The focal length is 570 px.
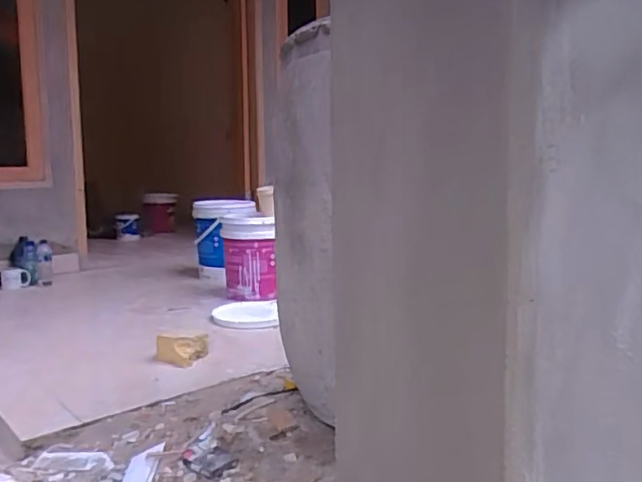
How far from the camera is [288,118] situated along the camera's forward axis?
1.034 metres

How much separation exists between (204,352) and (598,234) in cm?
140.8

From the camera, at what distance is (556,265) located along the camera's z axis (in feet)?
0.801

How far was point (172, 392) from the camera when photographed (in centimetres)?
137.4

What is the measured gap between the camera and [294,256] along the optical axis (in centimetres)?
103.2

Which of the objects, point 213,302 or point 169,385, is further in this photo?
point 213,302

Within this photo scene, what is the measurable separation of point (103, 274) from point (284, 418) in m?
1.820

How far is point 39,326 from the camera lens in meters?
1.989

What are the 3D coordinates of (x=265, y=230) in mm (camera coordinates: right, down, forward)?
(-207, -38, 2104)

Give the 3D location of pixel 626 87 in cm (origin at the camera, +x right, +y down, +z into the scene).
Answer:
(11.8, -5.9, 22.0)

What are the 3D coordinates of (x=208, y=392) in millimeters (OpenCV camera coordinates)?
(-265, 355, 1332)

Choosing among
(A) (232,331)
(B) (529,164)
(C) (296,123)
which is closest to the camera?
(B) (529,164)

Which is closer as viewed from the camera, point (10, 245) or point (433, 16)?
point (433, 16)

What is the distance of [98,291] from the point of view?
239.2 cm

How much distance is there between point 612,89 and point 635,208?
4.7 centimetres

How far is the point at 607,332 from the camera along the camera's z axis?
9.10 inches

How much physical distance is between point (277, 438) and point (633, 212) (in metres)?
0.969

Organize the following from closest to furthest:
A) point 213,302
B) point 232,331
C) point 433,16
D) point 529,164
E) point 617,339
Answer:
point 617,339 → point 529,164 → point 433,16 → point 232,331 → point 213,302

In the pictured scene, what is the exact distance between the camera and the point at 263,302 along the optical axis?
2053mm

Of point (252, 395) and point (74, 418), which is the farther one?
point (252, 395)

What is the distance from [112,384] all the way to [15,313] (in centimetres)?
99.0

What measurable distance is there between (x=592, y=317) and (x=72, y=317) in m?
2.134

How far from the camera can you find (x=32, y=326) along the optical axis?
198.3 cm
